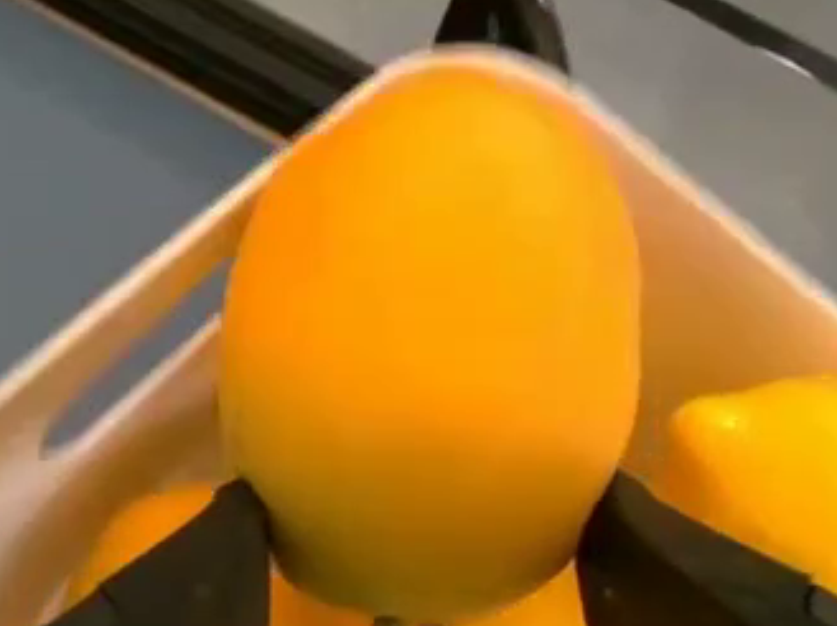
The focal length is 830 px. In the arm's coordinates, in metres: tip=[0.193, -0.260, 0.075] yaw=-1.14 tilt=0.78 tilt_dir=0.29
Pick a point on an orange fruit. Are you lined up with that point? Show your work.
Orange fruit: pixel (428, 337)
Spot straight below the gripper: (411, 529)
Offset right in the image ≈ -0.005 m (as if seen from straight overhead; perspective puts the point's pixel right of the landing spot)
Offset up in the image ≈ 0.013 m
Image right, in the arm's axes = (cos(yaw), sin(yaw)) = (cos(-1.14), sin(-1.14)) = (0.418, -0.909)
Image up, in the arm's axes = (-sin(yaw), cos(yaw)) = (0.909, 0.418)
Move = offset right · image right + offset up · image up = -0.005 · (0.418, -0.909) + 0.013 · (0.909, 0.418) = (0.010, 0.010) m
New position = tip + move = (0.193, -0.260) + (0.010, 0.010) = (0.203, -0.250) m
Distance to move = √(0.010² + 0.010²) = 0.014 m
Lined up (within 0.02 m)? 0.014 < 0.02, so yes
